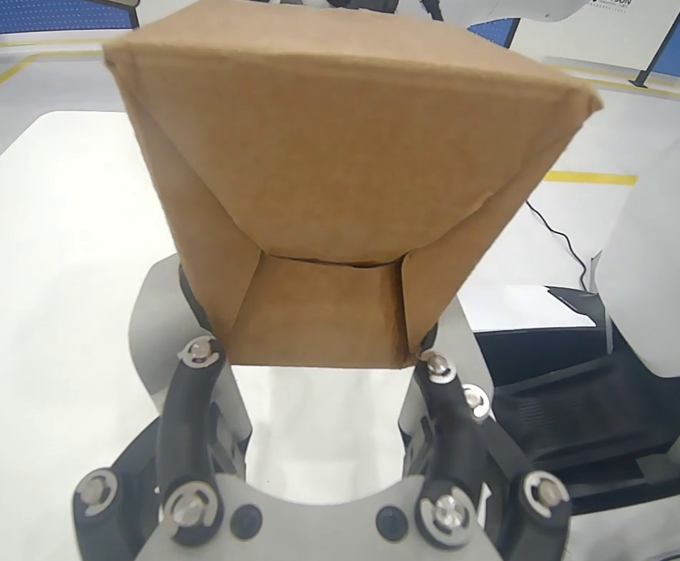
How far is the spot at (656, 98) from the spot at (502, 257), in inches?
Estimated: 123.4 in.

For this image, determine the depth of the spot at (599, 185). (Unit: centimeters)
It's roughly 181.3 cm from the lens.

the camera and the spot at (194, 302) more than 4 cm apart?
yes

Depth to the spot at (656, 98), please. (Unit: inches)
The spot at (656, 98) sits about 117.0 in away.

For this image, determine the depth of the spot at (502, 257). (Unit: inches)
Looks like 53.5 in.

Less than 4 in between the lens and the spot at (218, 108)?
yes

